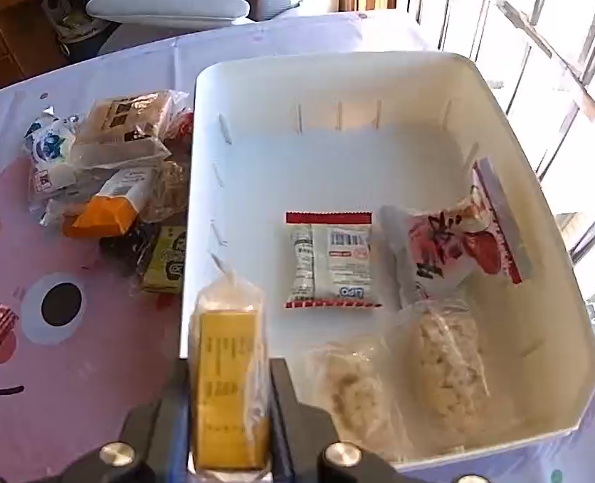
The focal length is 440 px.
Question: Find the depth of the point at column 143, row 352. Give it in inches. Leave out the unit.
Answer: 12.2

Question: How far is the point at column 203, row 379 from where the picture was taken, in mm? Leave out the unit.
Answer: 97

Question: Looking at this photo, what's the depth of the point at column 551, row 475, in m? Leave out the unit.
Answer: 0.250

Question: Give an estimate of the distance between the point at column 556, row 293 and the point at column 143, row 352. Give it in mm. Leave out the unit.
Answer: 304

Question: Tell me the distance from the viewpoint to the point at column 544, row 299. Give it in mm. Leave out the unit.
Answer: 270

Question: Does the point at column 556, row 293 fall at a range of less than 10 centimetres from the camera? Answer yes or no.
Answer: no

